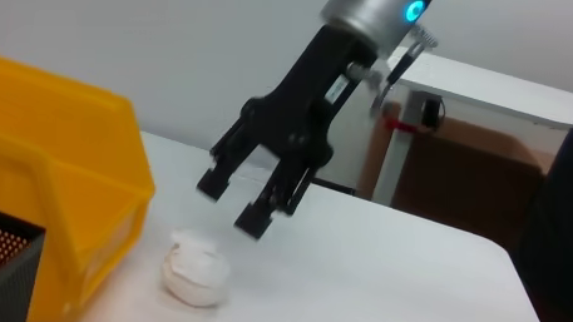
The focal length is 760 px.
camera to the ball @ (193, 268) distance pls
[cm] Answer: Approx. 53.0 centimetres
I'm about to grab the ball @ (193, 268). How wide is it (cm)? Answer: Approx. 4.5 centimetres
